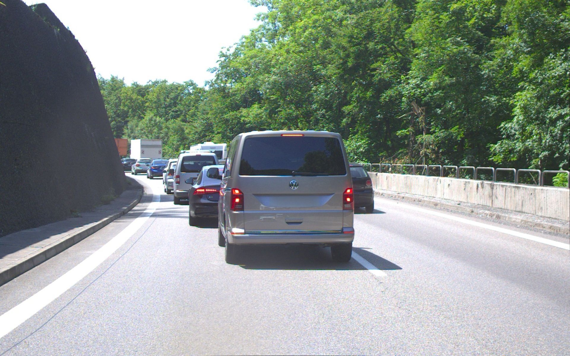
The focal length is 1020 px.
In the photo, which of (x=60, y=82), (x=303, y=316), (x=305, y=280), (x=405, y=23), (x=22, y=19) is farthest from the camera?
(x=405, y=23)

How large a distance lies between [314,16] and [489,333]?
69030mm

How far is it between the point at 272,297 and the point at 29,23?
16.4 metres

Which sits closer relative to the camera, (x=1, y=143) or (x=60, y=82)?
(x=1, y=143)

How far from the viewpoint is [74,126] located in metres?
28.3

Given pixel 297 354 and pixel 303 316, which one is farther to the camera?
pixel 303 316

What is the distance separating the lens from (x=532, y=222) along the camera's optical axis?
23.2m

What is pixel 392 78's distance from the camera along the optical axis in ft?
187

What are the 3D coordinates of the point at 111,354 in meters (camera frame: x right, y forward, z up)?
(-1.34, 7.95, -1.40)

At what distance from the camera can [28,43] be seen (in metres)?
24.5

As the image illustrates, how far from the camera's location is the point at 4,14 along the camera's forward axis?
73.7ft

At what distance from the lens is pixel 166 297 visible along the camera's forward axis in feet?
37.4

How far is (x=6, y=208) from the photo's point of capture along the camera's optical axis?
692 inches

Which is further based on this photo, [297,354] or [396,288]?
[396,288]

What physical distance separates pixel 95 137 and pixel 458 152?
1028 inches

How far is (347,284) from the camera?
41.5ft

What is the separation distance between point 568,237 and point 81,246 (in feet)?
30.5

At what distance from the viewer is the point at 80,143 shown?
28.6 meters

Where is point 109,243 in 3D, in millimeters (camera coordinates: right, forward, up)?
(-3185, 18679, -1255)

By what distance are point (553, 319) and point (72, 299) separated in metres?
5.07

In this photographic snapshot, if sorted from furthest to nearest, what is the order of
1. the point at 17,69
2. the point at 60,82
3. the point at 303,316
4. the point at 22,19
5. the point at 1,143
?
the point at 60,82, the point at 22,19, the point at 17,69, the point at 1,143, the point at 303,316

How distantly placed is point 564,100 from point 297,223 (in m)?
25.8

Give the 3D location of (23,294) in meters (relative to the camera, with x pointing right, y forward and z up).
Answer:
(-2.95, 11.57, -1.36)
